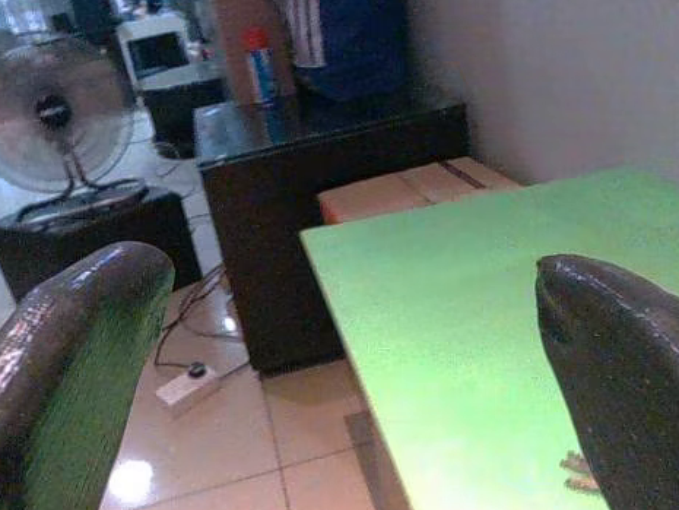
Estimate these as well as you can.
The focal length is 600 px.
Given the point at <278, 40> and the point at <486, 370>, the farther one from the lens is the point at <278, 40>.
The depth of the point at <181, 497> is 1084 mm.
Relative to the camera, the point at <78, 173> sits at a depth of 1607 mm.
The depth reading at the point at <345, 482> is 1069 mm.
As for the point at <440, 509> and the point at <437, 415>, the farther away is the point at <437, 415>.
